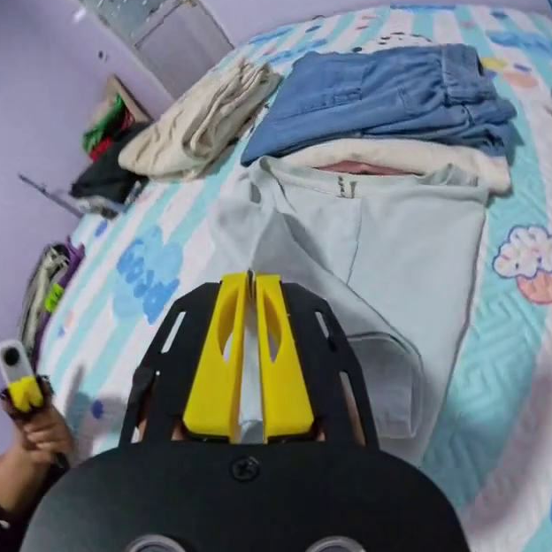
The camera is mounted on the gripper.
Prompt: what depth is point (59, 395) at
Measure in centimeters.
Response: Approximately 34.9 centimeters

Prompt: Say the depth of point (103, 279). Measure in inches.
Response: Approximately 18.1 inches

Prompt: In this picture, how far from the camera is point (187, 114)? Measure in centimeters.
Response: Approximately 43.0 centimeters

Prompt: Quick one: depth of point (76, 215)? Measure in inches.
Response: Approximately 74.6 inches

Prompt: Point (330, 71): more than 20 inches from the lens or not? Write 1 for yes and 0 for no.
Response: 0

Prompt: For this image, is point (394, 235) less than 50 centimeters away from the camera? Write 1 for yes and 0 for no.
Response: 1

